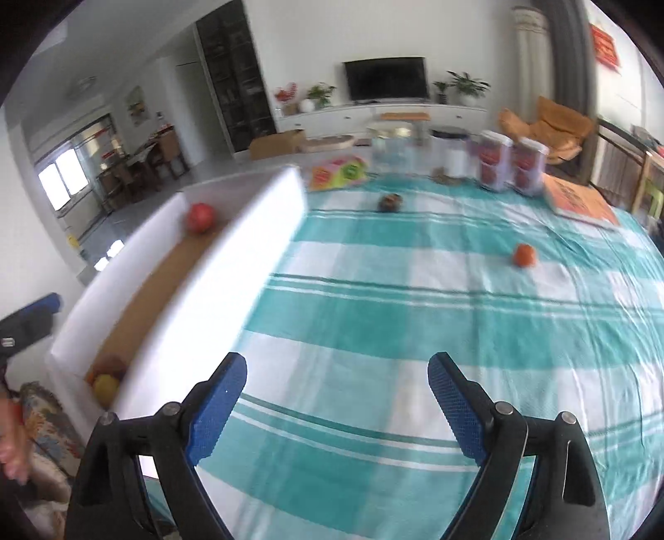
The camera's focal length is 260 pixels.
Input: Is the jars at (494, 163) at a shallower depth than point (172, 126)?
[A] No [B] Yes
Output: B
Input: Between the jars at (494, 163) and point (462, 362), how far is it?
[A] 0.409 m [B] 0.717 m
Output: A
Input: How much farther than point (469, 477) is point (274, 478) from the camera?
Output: 0.031 m
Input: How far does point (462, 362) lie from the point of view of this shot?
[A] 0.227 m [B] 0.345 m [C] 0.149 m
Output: A
